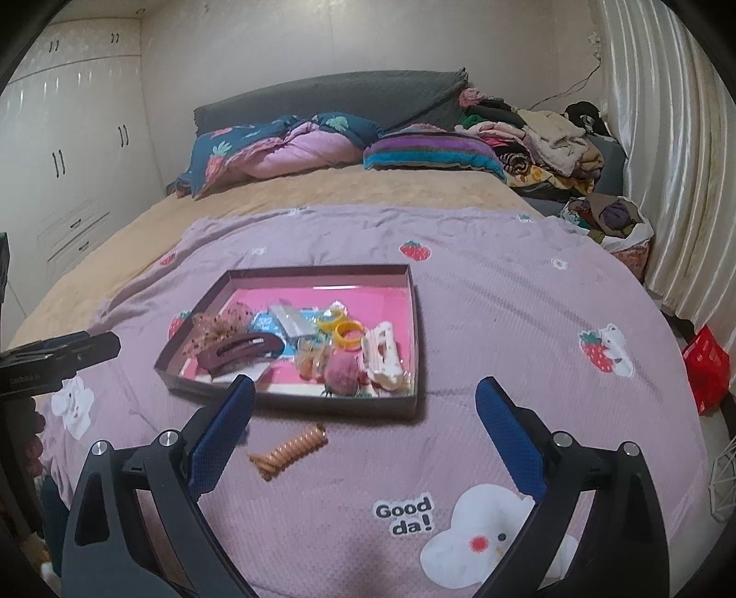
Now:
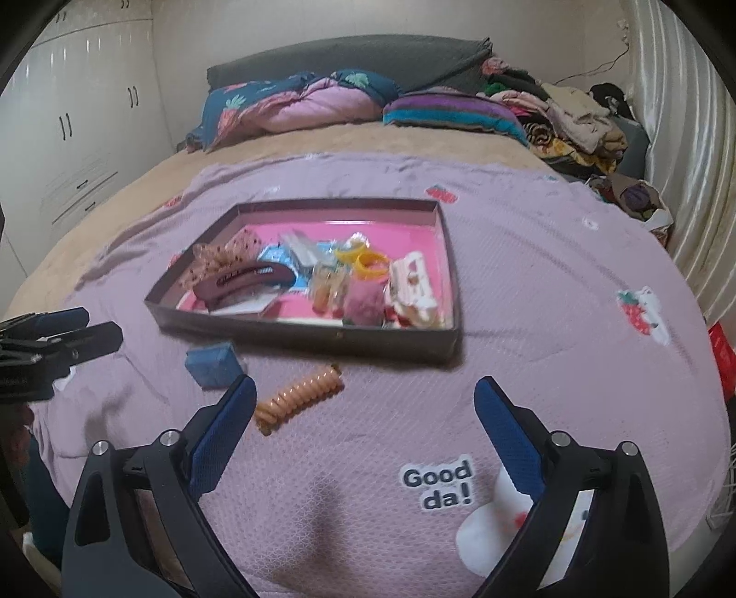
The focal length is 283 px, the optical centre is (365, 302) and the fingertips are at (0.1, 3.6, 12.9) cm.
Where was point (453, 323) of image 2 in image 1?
[414, 388]
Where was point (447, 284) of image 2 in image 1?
[413, 350]
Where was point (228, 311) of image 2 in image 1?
[228, 378]
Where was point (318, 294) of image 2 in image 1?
[303, 365]
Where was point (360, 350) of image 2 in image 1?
[340, 411]
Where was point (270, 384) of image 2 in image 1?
[268, 442]
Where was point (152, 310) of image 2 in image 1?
[162, 376]
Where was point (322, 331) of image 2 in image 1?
[307, 400]
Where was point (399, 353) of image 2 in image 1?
[371, 413]
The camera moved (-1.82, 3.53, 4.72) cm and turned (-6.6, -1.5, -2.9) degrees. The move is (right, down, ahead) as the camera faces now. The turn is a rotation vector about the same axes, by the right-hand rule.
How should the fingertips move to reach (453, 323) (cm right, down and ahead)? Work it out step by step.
Same point in image 1: (414, 388)
Lens distortion: small
Corrected for the turn = (414, 388) rotated by (6.6, 1.5, 2.9) degrees = (417, 356)
Parallax in x = 417 - 453 = -36 px
Pixels from centre = 417 - 365 = 52 px
Depth = (focal length × move right - pixels from centre × move ahead) / parallax = (283 × (-1.82) - 52 × 4.72) / (-36) = (-515.06 - 245.44) / (-36) = -760.5 / (-36) = 21.1 cm
Right of the camera ≈ 6.8 cm
Down from the camera ≈ 1.6 cm
Offset = (right, down, depth) - fingertips = (6.8, 1.6, 21.1) - (0.1, 3.6, 12.9) = (6.7, -2.0, 8.2) cm
If I closed now, would that point be between the fingertips? no
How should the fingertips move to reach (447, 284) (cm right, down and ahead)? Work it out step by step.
Same point in image 1: (413, 350)
Lens distortion: small
Corrected for the turn = (413, 350) rotated by (6.6, 1.5, 2.9) degrees = (418, 320)
Parallax in y = 320 - 284 = 36 px
Pixels from centre = 320 - 302 = 18 px
Depth = (focal length × move down - pixels from centre × move ahead) / parallax = (283 × 3.53 - 18 × 4.72) / 36 = (998.99 - 84.96) / 36 = 914.03 / 36 = 25.4 cm
Right of the camera ≈ 7.6 cm
Down from the camera ≈ -1.6 cm
Offset = (right, down, depth) - fingertips = (7.6, -1.6, 25.4) - (0.1, 3.6, 12.9) = (7.5, -5.2, 12.5) cm
If I closed now, would that point be between the fingertips? no
